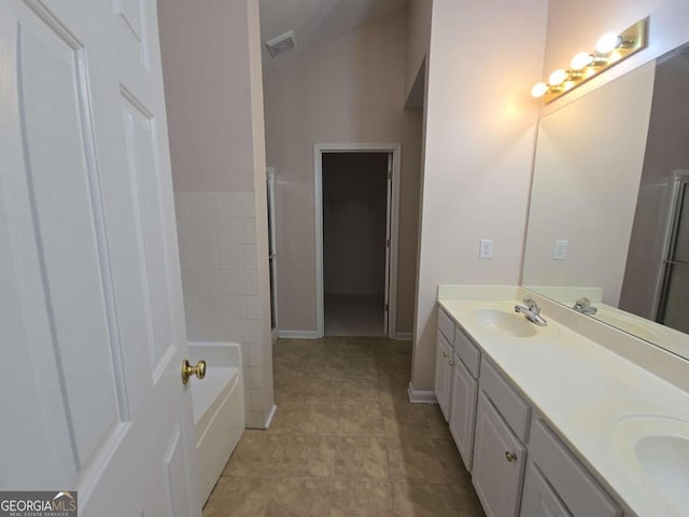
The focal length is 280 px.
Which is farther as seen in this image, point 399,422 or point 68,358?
point 399,422

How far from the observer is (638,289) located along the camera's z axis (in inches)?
46.4

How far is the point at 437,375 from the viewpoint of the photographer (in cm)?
201

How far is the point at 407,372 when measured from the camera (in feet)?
8.47

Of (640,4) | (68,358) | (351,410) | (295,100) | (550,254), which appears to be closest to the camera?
(68,358)

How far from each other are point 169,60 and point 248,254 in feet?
3.92

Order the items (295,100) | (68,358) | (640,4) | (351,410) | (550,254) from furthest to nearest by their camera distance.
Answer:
(295,100) → (351,410) → (550,254) → (640,4) → (68,358)

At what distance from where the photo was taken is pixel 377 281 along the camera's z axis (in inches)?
195

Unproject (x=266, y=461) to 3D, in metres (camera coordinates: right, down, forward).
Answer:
(-0.45, 1.18, 1.65)

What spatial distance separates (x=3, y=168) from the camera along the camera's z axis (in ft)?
0.99

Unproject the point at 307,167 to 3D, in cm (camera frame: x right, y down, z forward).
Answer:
(-39, -95, 296)

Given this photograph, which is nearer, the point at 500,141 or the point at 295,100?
the point at 500,141

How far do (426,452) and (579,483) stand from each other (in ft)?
3.73

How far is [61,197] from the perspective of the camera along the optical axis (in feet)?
1.25

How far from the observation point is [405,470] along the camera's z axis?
1.59 m

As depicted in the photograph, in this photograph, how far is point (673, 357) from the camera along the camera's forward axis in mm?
1026

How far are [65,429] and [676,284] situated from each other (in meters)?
1.72

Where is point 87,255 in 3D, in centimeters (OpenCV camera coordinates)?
(-39, 0, 43)

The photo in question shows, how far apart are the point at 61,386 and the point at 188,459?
26.1 inches

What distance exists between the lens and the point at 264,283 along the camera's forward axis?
75.0 inches

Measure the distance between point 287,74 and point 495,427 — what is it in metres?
3.26

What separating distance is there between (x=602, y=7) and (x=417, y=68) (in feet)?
3.60

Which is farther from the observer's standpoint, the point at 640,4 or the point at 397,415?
the point at 397,415
